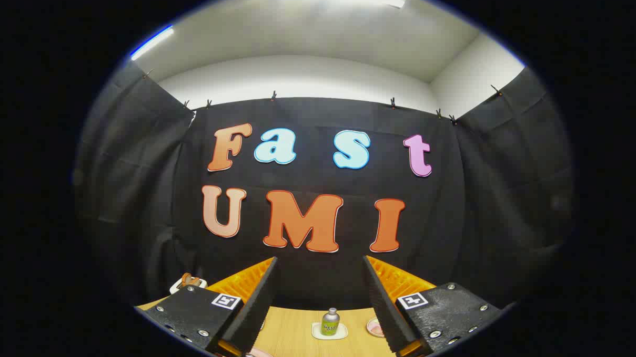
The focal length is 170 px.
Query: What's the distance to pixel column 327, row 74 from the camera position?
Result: 1795 mm
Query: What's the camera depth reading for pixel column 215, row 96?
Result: 1574 mm
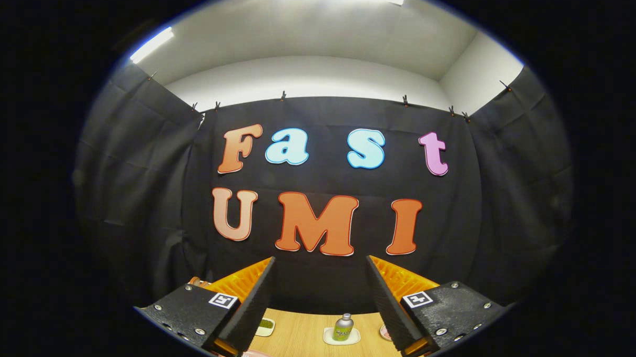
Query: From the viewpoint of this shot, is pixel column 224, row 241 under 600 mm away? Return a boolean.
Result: false
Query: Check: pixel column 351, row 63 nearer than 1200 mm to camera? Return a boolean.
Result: false
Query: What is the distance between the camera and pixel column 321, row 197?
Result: 758 mm
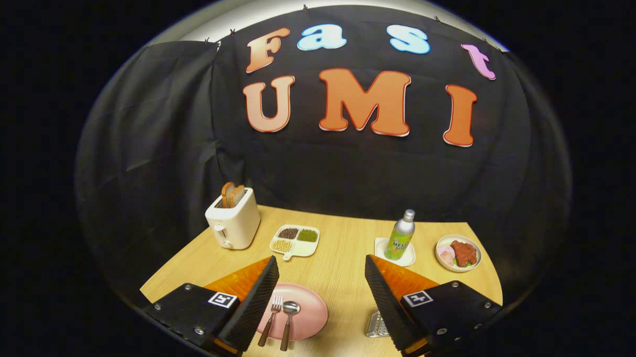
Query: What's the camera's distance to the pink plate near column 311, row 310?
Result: 279 mm
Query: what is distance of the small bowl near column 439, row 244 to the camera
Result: 433 mm
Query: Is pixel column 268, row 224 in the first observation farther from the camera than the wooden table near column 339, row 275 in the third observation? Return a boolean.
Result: true
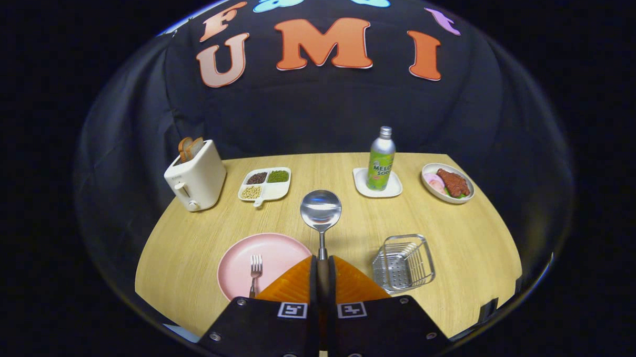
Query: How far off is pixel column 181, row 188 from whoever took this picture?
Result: 360 mm
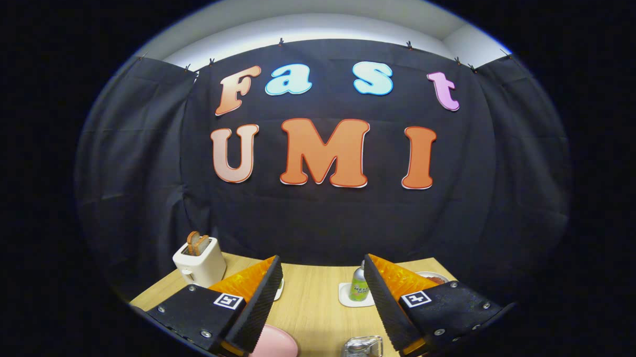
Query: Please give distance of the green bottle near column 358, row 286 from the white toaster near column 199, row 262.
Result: 470 mm
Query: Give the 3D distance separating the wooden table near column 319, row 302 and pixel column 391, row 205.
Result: 517 mm
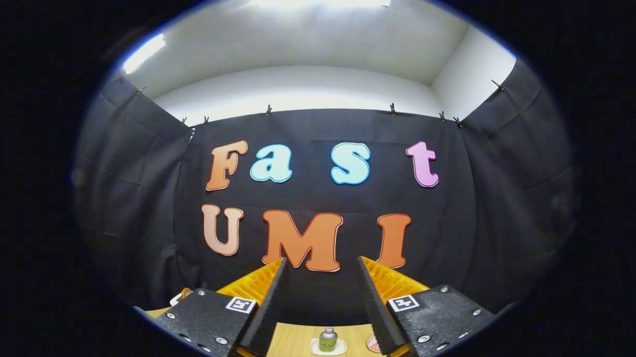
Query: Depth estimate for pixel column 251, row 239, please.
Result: 728 mm
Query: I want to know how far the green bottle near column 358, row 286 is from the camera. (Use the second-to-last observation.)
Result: 372 mm
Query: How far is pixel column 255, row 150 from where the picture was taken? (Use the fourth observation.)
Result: 825 mm
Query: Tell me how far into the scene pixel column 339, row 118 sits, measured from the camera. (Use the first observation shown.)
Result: 951 mm
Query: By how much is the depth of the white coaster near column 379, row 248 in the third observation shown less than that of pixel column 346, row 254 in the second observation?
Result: 186 mm
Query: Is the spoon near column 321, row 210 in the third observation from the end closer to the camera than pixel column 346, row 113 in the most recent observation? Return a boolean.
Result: true
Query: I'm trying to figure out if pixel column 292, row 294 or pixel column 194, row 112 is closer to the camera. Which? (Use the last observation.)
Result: pixel column 292, row 294
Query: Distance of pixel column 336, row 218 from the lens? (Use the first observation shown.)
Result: 753 mm
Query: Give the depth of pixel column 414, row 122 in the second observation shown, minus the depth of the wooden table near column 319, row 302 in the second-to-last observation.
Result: 452 mm
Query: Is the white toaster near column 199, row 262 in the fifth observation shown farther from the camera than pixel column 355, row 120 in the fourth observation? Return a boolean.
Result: false
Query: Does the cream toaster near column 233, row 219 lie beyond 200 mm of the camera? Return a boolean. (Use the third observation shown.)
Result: true
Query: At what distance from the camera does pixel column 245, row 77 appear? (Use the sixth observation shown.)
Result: 1913 mm
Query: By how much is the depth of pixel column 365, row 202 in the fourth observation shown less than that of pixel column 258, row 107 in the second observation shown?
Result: 590 mm
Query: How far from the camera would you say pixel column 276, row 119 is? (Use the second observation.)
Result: 962 mm
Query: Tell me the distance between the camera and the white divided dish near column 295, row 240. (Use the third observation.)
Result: 540 mm
